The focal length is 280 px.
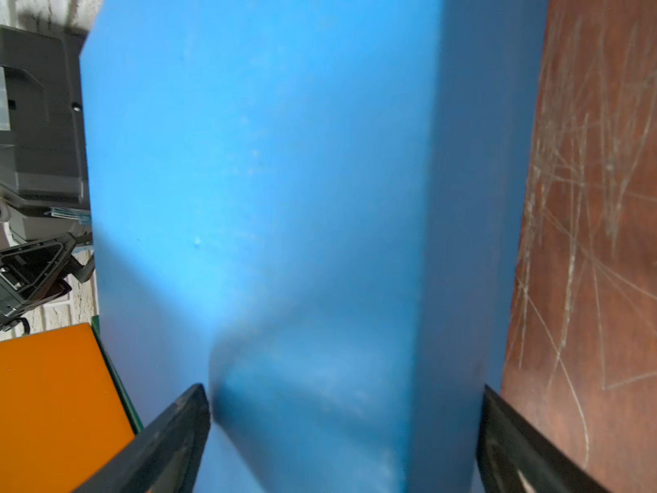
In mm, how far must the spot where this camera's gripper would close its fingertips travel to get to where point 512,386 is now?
97

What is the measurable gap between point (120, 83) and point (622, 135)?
0.217 meters

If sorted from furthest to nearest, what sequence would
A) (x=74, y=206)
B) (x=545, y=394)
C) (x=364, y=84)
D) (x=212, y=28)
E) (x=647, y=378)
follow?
(x=74, y=206) > (x=545, y=394) > (x=647, y=378) > (x=212, y=28) > (x=364, y=84)

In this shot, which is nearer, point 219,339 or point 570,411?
point 219,339

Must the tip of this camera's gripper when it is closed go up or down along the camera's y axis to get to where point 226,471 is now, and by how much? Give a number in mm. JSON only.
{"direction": "down", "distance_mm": 25}

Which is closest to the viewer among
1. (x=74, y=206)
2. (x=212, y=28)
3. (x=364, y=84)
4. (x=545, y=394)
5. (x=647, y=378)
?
(x=364, y=84)

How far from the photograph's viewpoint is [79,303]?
47.1 centimetres

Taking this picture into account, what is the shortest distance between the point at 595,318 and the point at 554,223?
0.132 feet

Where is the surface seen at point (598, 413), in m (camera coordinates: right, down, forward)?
(0.116, 0.066, 0.113)

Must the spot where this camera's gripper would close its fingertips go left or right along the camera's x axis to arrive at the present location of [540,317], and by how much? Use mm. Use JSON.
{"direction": "right", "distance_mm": 94}

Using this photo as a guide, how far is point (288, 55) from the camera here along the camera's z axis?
56mm

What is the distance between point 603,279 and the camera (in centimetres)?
10.8

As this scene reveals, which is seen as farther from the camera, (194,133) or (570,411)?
(570,411)

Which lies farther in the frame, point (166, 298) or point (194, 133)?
point (166, 298)

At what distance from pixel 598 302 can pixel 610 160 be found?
0.054 metres

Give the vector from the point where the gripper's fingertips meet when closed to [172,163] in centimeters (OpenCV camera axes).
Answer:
(-6.0, -7.7, 0.4)

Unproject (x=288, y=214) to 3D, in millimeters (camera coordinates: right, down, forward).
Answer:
(-9, -7, 62)

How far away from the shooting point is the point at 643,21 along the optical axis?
95 mm

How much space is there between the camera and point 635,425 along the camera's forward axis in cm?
10.5

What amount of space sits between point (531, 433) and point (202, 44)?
131mm

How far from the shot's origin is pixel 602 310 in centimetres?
10.9

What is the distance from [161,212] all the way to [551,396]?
0.610ft

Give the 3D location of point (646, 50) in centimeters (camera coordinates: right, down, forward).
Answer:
(11.7, -6.7, 9.5)

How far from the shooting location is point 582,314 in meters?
0.113

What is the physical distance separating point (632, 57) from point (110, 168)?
0.246 metres

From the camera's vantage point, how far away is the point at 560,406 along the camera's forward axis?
121 millimetres

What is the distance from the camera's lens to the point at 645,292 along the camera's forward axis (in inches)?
3.93
